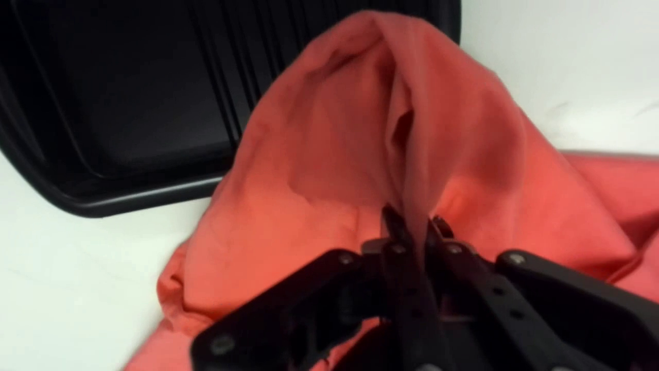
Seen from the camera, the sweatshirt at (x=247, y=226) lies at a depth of 222 millimetres.
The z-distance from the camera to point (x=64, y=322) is 295 millimetres.
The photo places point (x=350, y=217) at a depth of 213 millimetres.
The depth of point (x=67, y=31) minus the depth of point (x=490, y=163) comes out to 48 millimetres.
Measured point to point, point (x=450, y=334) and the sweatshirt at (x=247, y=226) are 153 millimetres apart.
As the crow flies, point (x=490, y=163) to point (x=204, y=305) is 203 millimetres.
